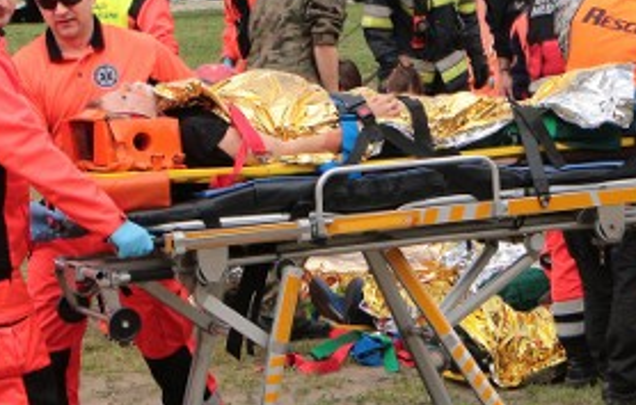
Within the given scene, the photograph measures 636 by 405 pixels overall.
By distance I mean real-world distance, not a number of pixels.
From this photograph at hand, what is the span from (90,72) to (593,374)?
2771mm

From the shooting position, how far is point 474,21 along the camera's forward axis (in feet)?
33.3

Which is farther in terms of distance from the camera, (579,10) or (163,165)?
(579,10)

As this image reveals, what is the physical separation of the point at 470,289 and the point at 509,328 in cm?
162

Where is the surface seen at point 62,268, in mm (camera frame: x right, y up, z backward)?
(-763, -198, -5948)

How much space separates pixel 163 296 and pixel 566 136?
1344 millimetres

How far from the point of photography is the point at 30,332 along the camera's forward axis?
586 centimetres

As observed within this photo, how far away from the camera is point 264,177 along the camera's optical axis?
224 inches

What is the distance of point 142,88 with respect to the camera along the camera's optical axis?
5738 millimetres

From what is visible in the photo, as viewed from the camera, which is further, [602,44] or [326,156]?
[602,44]

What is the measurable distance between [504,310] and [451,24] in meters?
2.30

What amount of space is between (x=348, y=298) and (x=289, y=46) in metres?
1.30

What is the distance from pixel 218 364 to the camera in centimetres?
855

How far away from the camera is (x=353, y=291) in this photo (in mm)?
8760

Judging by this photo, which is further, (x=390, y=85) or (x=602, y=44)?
(x=390, y=85)

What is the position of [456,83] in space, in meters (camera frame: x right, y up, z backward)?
(0.72, 0.62, -10.13)

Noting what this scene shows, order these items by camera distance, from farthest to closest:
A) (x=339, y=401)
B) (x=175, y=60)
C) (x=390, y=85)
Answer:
(x=390, y=85), (x=339, y=401), (x=175, y=60)

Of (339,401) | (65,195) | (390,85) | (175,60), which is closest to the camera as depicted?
(65,195)

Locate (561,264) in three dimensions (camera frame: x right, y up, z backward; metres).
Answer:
(1.00, -0.25, -7.95)

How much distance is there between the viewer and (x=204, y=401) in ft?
21.1

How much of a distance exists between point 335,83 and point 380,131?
131 inches

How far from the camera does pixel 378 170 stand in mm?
5716

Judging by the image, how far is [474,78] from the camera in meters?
10.6
